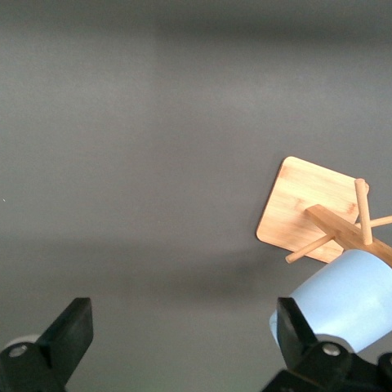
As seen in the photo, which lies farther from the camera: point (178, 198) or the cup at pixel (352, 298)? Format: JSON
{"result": "point (178, 198)"}
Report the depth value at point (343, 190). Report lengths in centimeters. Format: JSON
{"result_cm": 55.9}
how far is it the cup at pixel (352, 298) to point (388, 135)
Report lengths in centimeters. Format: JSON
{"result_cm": 40.7}
